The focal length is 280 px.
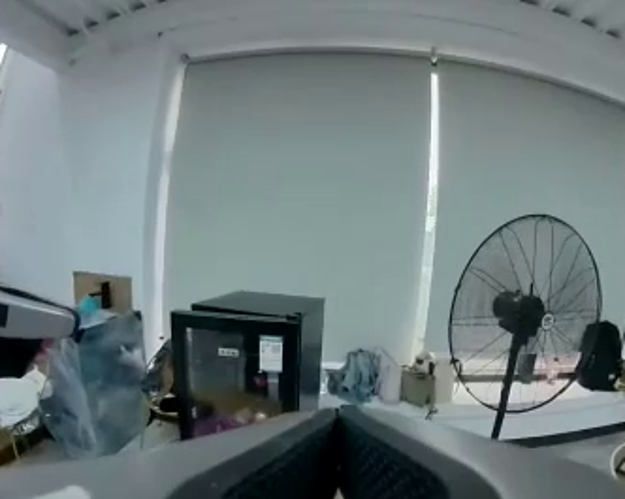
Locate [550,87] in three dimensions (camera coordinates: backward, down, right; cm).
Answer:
(-147.2, -118.6, 164.5)

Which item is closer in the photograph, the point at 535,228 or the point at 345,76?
the point at 535,228

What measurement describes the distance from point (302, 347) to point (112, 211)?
1727 mm

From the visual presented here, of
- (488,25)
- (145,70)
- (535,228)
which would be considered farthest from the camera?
(145,70)

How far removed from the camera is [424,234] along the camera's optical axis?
5.369ft

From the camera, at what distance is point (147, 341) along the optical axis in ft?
5.663

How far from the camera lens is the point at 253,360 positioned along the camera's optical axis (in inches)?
30.87

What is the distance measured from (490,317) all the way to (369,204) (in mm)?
943

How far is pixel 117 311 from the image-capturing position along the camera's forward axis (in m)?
1.603

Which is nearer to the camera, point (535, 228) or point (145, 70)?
point (535, 228)

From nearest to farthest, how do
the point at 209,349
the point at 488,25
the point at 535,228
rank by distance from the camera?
1. the point at 209,349
2. the point at 535,228
3. the point at 488,25

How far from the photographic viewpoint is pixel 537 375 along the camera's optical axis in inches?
55.90

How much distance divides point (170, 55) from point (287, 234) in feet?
5.093

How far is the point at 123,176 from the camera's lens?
1.730 meters

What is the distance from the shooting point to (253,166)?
1771mm

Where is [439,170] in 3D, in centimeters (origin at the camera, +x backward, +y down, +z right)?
(-161.3, -49.5, 77.1)

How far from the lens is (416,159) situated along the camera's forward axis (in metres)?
1.635

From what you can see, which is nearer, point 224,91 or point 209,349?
point 209,349

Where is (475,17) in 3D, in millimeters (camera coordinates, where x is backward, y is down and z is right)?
(-1326, -1459, 964)

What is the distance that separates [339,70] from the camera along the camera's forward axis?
1694 mm

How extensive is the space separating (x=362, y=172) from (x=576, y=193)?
149.3 cm

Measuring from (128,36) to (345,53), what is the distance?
1.606 metres

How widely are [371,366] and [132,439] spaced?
1.628m
